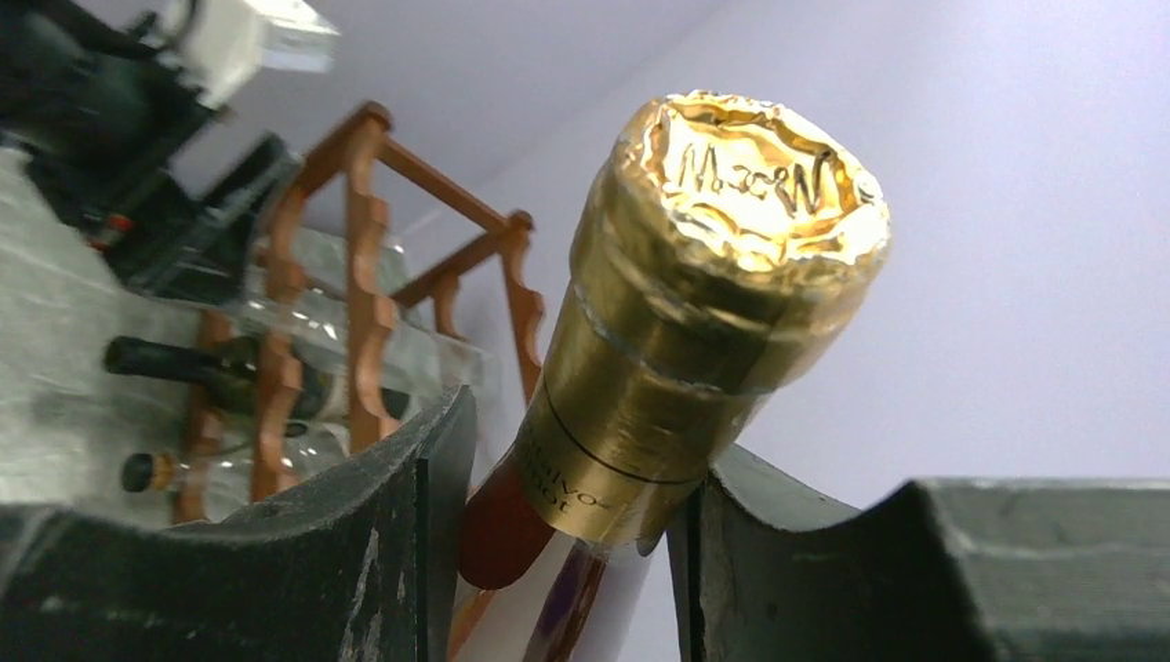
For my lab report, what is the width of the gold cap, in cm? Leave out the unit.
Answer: 3.4
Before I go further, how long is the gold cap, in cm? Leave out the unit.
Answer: 7.9
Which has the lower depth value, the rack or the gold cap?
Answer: gold cap
